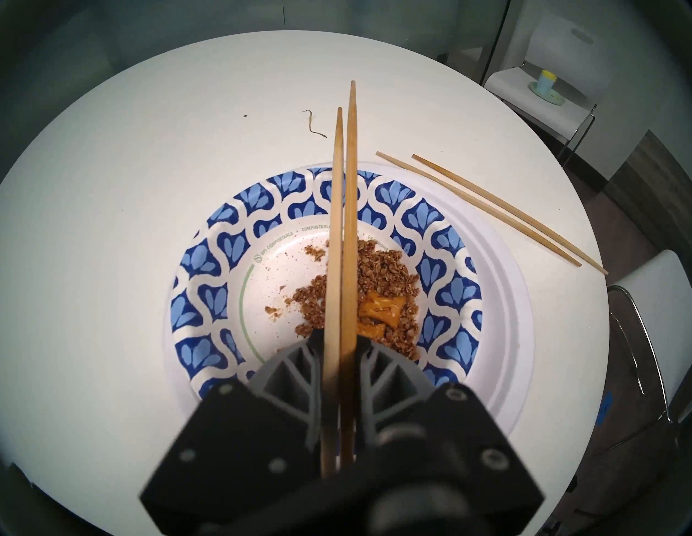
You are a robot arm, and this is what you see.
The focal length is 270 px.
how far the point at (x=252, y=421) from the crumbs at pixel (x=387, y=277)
~143 mm.
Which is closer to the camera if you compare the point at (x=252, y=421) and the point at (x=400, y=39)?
The point at (x=252, y=421).
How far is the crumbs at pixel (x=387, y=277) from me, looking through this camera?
~193 mm.
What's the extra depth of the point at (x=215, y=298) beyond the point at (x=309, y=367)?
~65 mm.
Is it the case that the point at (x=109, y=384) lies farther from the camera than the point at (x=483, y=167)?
No.
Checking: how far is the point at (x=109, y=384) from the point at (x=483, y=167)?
~414 mm.
